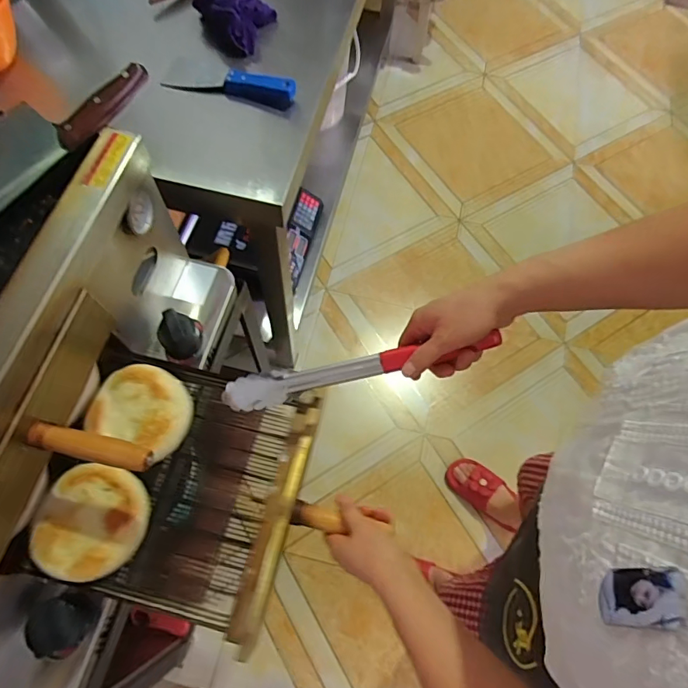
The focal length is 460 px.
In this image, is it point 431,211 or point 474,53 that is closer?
point 431,211

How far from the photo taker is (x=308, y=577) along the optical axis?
3.807ft

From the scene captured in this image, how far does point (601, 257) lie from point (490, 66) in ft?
6.170

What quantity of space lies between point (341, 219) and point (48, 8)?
35.03 inches

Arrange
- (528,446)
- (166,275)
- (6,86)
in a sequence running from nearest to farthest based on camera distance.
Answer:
(166,275) → (6,86) → (528,446)

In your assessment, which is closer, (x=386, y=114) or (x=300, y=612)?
(x=300, y=612)

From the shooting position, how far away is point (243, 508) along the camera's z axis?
0.557m

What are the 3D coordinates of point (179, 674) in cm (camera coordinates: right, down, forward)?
(-37.6, 75.5, 105.0)

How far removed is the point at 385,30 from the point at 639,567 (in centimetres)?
206.0

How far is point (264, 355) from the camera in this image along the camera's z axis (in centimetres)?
129.3

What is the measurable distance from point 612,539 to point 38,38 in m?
1.162

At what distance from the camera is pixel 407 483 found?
1265 millimetres

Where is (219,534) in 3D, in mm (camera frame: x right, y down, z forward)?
(-147, 225, 546)

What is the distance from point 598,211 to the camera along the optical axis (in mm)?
1612

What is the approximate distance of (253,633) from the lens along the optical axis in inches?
17.92

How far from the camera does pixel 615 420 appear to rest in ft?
0.970

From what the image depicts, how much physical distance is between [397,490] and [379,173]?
107.7 cm

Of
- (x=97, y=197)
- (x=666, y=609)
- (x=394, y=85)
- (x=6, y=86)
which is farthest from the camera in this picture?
(x=394, y=85)

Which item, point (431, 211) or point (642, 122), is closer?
point (431, 211)

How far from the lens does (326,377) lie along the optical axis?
1.600ft

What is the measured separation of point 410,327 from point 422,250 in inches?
45.34

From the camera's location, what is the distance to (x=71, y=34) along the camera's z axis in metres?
0.924

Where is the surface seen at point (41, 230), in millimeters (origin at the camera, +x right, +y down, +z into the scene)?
(-324, -122, 494)
